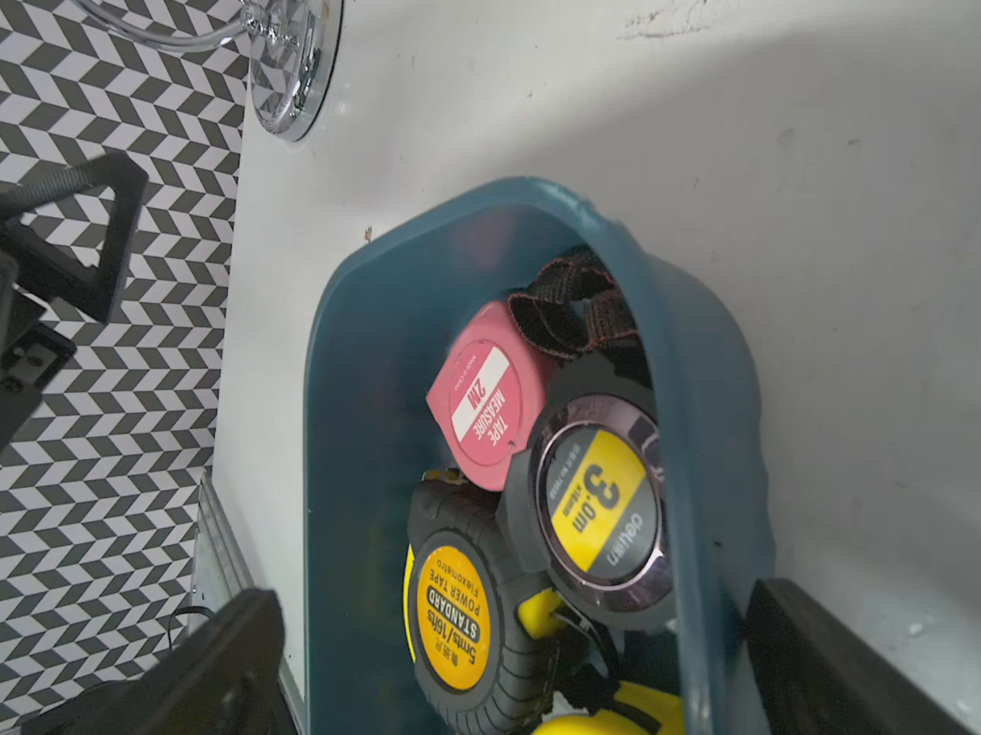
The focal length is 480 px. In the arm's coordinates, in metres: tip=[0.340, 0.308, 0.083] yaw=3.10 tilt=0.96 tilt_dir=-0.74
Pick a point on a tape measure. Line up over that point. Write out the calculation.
Tape measure: pixel (601, 509)
Going straight down, the gripper lands at: (612, 550)
Gap right in the picture: about -0.003 m
Gap up in the picture: about 0.008 m
Picture right, in the arm's axes = (cos(yaw), sin(yaw)) = (cos(3.10), sin(3.10)) = (-0.999, 0.042)
Picture up, in the arm's axes = (-sin(yaw), cos(yaw)) = (-0.042, -0.999)
Move = gap right * picture right + gap up * picture up = -0.003 * (-0.999, 0.042) + 0.008 * (-0.042, -0.999) = (0.003, -0.008) m
Target = tip + move = (0.340, 0.308) + (0.003, -0.008) = (0.343, 0.300) m
Distance to move = sqrt(0.003^2 + (-0.008)^2) = 0.009 m
Lined up before moving (within 0.02 m)? 0.009 < 0.02, so yes
